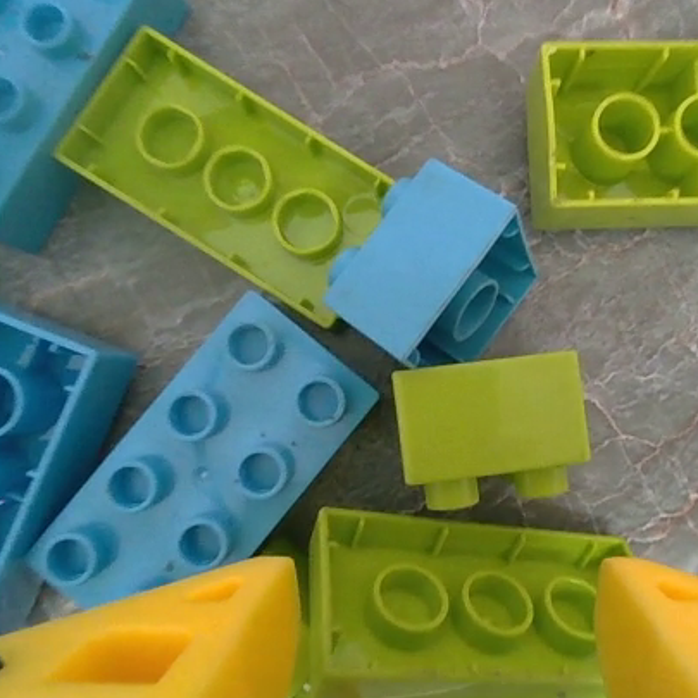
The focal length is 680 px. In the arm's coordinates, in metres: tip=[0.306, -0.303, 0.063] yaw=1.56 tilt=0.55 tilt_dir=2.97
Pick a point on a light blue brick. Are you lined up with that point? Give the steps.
Light blue brick: at (443, 269)
Going straight down, the gripper lands at: (432, 545)
Offset right in the picture ~ 0.001 m
Offset up in the picture ~ 0.048 m
Picture right, in the arm's axes = (cos(yaw), sin(yaw)) = (cos(1.56), sin(1.56)) = (0.011, 1.000)
Picture up, in the arm's axes = (-sin(yaw), cos(yaw)) = (-1.000, 0.011)
Move = offset right * picture right + offset up * picture up = 0.001 * (0.011, 1.000) + 0.048 * (-1.000, 0.011) = (-0.048, 0.002) m
Goal = tip + move = (0.306, -0.303) + (-0.048, 0.002) = (0.258, -0.301) m
Length of the move = sqrt((-0.048)**2 + 0.002**2) = 0.048 m
Lined up (within 0.02 m)? 0.048 >= 0.02, so no
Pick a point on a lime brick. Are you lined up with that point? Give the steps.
Lime brick: at (647, 131)
Going straight down, the gripper lands at: (432, 545)
Offset right in the picture ~ 0.042 m
Offset up in the picture ~ 0.077 m
Picture right, in the arm's axes = (cos(yaw), sin(yaw)) = (cos(1.56), sin(1.56)) = (0.011, 1.000)
Picture up, in the arm's axes = (-sin(yaw), cos(yaw)) = (-1.000, 0.011)
Move = offset right * picture right + offset up * picture up = 0.042 * (0.011, 1.000) + 0.077 * (-1.000, 0.011) = (-0.077, 0.043) m
Goal = tip + move = (0.306, -0.303) + (-0.077, 0.043) = (0.229, -0.260) m
Length of the move = sqrt((-0.077)**2 + 0.043**2) = 0.088 m
Lined up (within 0.02 m)? 0.088 >= 0.02, so no
